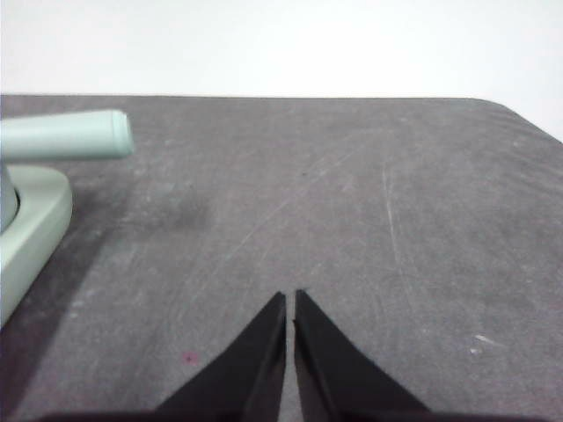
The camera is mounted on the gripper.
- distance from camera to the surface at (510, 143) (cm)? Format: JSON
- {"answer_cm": 55.8}
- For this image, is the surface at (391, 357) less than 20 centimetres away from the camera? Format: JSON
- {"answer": false}
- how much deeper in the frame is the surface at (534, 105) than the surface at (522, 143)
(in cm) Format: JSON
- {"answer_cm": 17.5}
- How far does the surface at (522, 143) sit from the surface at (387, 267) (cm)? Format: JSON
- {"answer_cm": 36.8}
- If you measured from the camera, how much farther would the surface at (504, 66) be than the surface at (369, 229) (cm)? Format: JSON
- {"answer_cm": 32.4}
